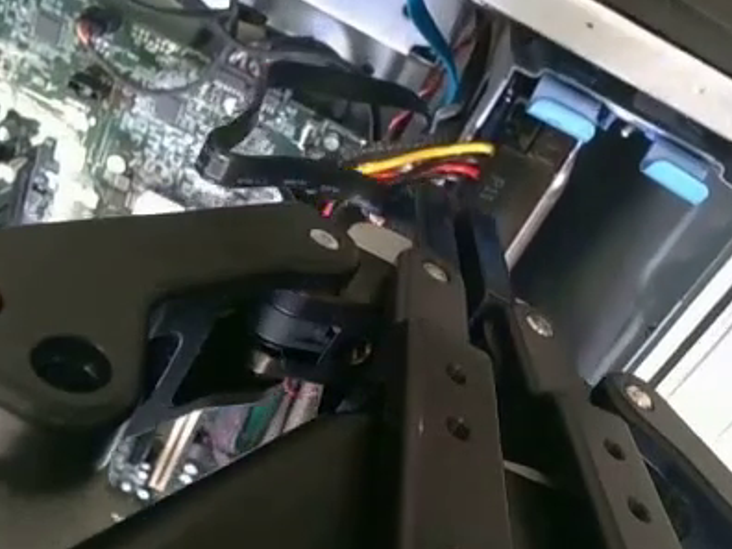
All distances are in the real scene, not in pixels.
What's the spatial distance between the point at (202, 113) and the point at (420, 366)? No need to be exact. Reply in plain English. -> Going straight from the point at (202, 113) to the point at (420, 366) covers 270 mm.
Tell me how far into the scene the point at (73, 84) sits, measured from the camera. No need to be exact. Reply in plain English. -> From the lens, the point at (73, 84) is about 332 mm away.
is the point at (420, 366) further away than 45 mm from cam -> yes
